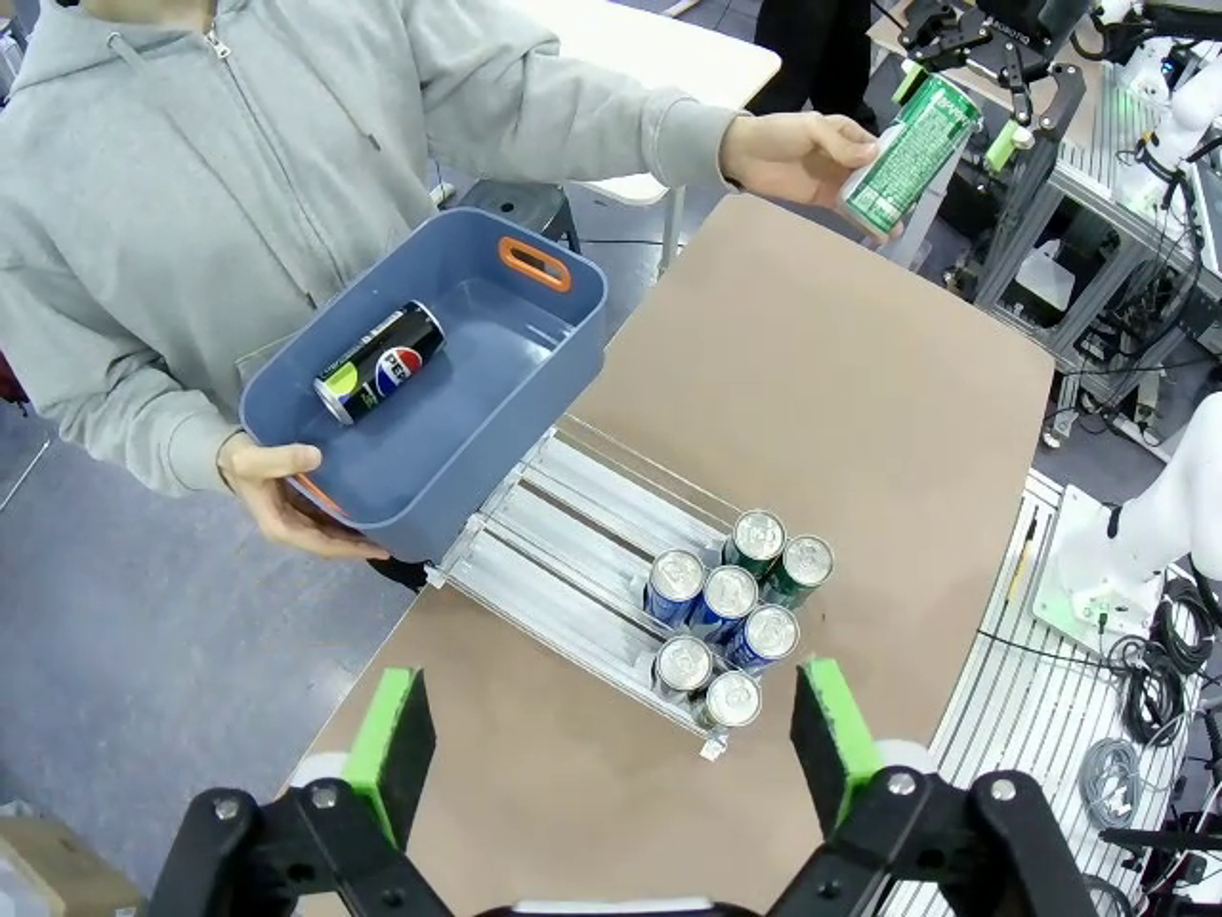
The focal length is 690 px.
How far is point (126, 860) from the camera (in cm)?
128.5
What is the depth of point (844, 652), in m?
0.741
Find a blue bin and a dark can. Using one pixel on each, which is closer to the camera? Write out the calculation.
Blue bin: at (516, 300), depth: about 62.8 cm
Dark can: at (405, 342), depth: about 55.5 cm
Depths: 55.5 < 62.8
Closer: dark can
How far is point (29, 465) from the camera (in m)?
1.771
